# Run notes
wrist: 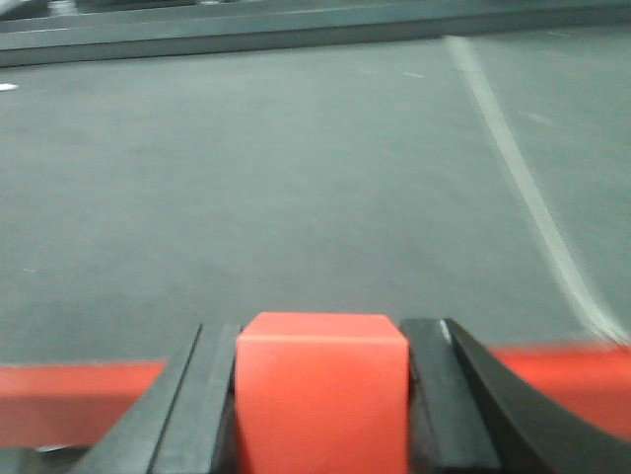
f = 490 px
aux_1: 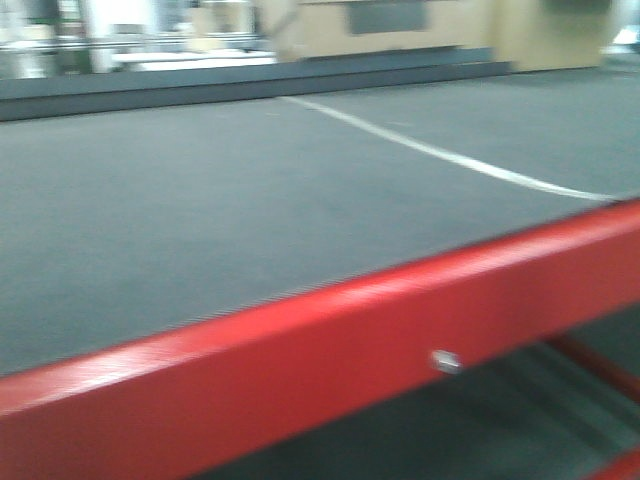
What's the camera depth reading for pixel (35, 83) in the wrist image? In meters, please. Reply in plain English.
The camera sees pixel (35, 83) in the wrist image at a depth of 1.137 m.
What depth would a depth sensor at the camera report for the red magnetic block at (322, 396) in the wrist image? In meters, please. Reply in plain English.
The depth of the red magnetic block at (322, 396) in the wrist image is 0.094 m.
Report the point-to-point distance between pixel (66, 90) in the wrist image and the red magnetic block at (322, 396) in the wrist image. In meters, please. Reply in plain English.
A straight line from pixel (66, 90) in the wrist image to the red magnetic block at (322, 396) in the wrist image would be 1.176 m long.
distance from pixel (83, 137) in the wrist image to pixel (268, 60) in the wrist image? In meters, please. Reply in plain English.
The Euclidean distance from pixel (83, 137) in the wrist image to pixel (268, 60) in the wrist image measures 0.441 m.
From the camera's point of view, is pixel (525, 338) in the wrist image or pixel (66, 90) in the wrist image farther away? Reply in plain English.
For pixel (66, 90) in the wrist image versus pixel (525, 338) in the wrist image, the deeper object is pixel (66, 90) in the wrist image.
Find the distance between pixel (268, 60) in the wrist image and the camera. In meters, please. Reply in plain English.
The distance between the lens and pixel (268, 60) in the wrist image is 1.114 m.
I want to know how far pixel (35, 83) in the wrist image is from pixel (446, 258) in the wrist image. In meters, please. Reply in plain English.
The real-world distance between pixel (35, 83) in the wrist image and pixel (446, 258) in the wrist image is approximately 1.057 m.
